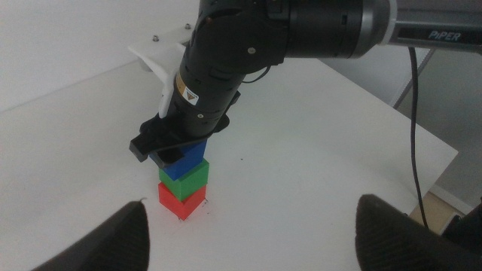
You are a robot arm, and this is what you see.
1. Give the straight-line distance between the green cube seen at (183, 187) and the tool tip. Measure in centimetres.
33.9
